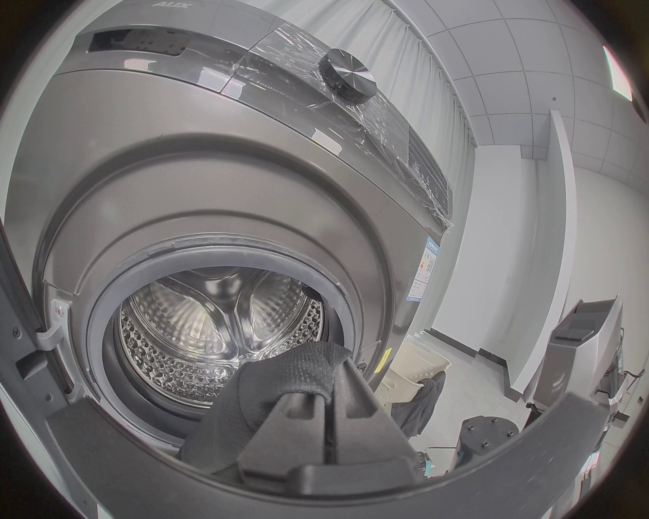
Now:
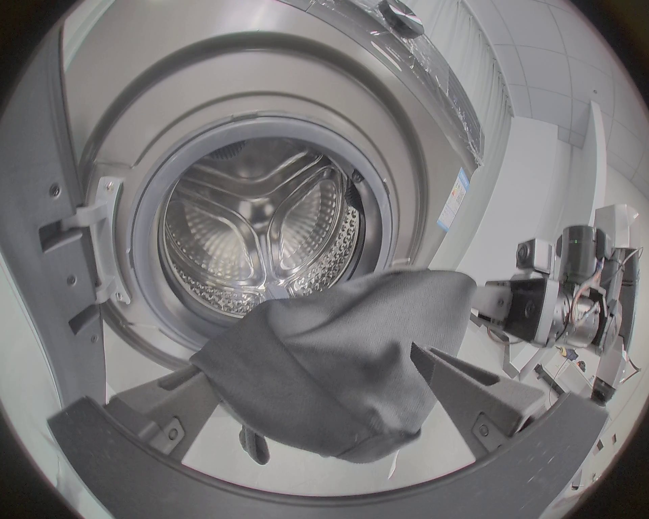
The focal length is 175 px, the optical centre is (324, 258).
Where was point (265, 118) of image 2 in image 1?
[187, 249]
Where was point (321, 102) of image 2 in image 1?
[253, 214]
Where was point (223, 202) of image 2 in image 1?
[187, 282]
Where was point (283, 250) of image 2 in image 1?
[254, 323]
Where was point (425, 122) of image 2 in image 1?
[381, 206]
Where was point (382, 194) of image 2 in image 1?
[336, 297]
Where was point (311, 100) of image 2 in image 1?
[240, 214]
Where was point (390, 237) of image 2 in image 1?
[353, 331]
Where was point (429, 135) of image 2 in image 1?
[388, 218]
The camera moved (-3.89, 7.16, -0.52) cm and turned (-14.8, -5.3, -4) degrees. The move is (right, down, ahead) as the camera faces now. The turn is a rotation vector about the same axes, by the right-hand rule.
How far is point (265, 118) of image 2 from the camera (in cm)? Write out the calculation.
Same point in image 1: (187, 249)
Lens distortion: too large to triangulate
Estimated depth ≈ 11.3 cm
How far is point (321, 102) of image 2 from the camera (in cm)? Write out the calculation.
Same point in image 1: (253, 214)
Lens distortion: too large to triangulate
Estimated depth ≈ 12.8 cm
